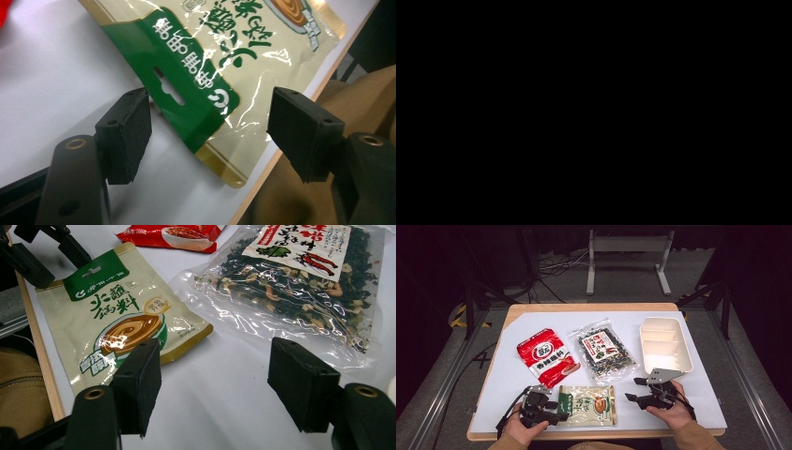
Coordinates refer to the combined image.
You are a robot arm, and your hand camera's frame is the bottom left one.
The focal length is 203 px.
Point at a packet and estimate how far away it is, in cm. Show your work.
Location: (116, 319)
Edges: (53, 338), (173, 292)
Span in the image = √((173 − 53)² + (338 − 292)²) = 129 px
Real span ≈ 13.1 cm
Distance from the camera = focal length × real span ÷ span in the image = 203 × 13.1 ÷ 129 = 20.6 cm
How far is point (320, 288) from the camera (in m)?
0.19
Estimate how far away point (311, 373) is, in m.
0.07
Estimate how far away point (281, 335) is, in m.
0.18
